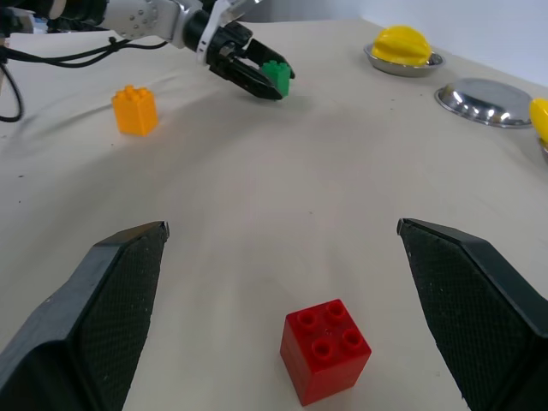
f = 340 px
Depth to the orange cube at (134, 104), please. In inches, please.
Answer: 12.9 inches
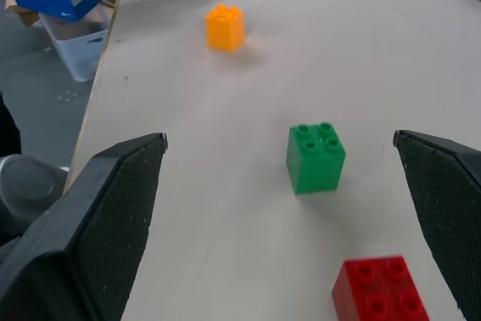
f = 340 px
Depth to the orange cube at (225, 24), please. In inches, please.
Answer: 13.7 inches
